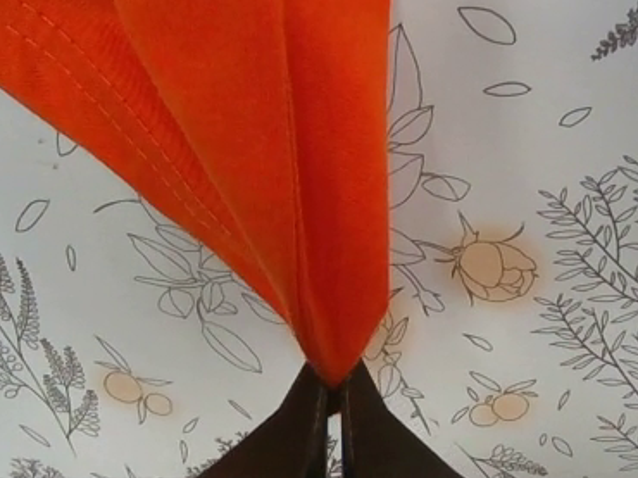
From the camera, how far is pixel (131, 314)?
About 0.175 metres.
Measure how far pixel (121, 2) and pixel (83, 325) are from each other.
I get 0.087 metres.
How far apart, point to point, are pixel (9, 147) and pixel (131, 314)?
It's about 0.050 metres.
depth of pixel (83, 325)
Somewhere near 0.179 metres.
Now find how far pixel (43, 145) is from pixel (319, 50).
Around 0.067 metres, point to point.
Looking at this photo, is pixel (43, 145) or pixel (319, 50) farther from where the picture was taken?
Pixel (43, 145) is the more distant one.
At what distance from the camera does pixel (578, 83) appear?
Around 0.133 metres.
Does pixel (9, 147) fall at a range of less than 0.091 metres from the camera? Return a boolean.
False
